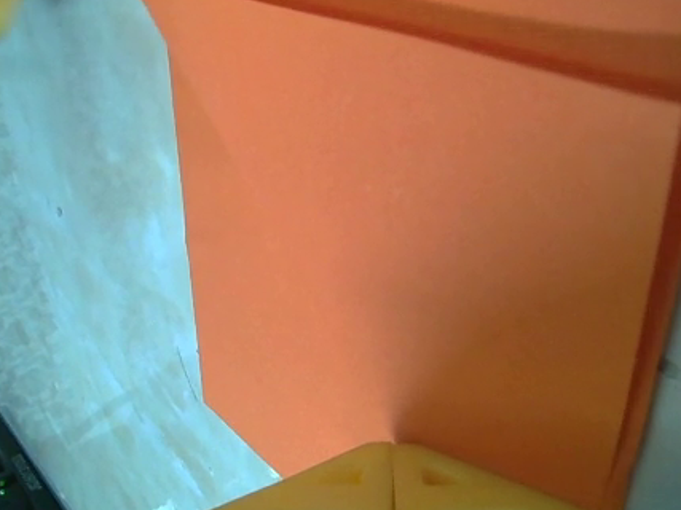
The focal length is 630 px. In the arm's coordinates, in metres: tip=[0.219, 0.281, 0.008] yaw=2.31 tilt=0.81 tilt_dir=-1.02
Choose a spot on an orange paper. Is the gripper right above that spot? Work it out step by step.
Orange paper: at (448, 56)
Going straight down, the gripper lands at: (398, 474)
Error right in the picture: about 0.011 m
Error up in the picture: about 0.060 m
Picture right, in the arm's axes = (cos(yaw), sin(yaw)) = (cos(2.31), sin(2.31)) = (-0.674, 0.739)
Picture up, in the arm's axes = (-sin(yaw), cos(yaw)) = (-0.739, -0.674)
Move = error right * picture right + error up * picture up = 0.011 * (-0.674, 0.739) + 0.060 * (-0.739, -0.674) = (-0.052, -0.032) m
Target = tip + move = (0.219, 0.281) + (-0.052, -0.032) = (0.167, 0.249) m
Distance to move = sqrt((-0.052)^2 + (-0.032)^2) = 0.061 m
Lined up (within 0.02 m)? 0.061 >= 0.02, so no
